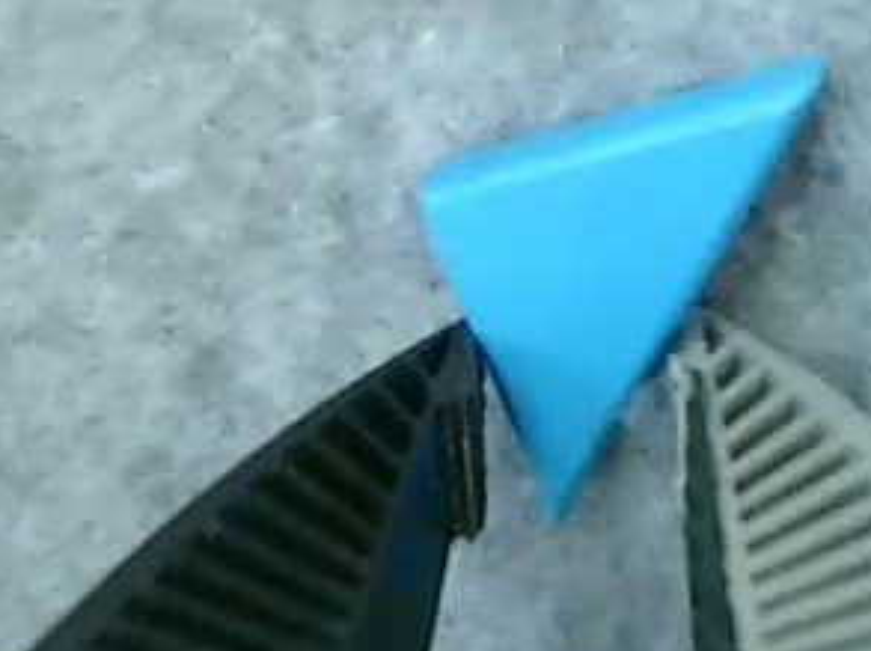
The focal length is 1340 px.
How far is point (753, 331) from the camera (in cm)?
11.7
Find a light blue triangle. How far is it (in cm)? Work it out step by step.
Pixel: (581, 236)
Opposite edges: (473, 155), (697, 296)
Size in the image = sqrt((697 - 473)^2 + (296 - 155)^2) = 265 px
Actual size ≈ 2.2 cm
Depth = focal length * actual size / size in the image = 1340 * 2.2 / 265 = 11.1 cm
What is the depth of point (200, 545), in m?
0.095
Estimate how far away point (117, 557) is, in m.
0.134
